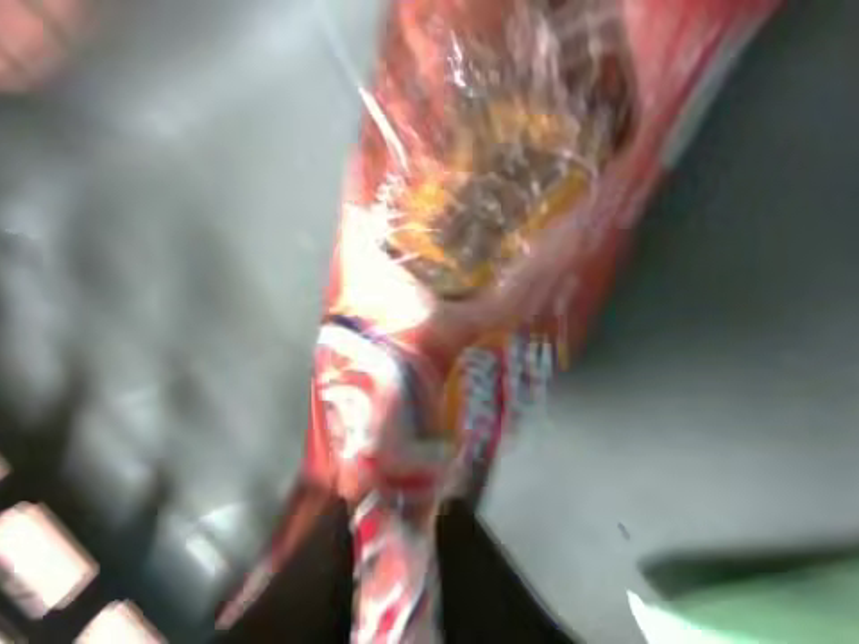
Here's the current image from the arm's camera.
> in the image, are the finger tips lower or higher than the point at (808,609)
higher
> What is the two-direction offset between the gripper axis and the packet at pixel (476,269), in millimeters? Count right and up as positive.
[+14, +40]
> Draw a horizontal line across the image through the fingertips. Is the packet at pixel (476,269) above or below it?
above
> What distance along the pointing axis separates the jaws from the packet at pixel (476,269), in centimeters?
1.3
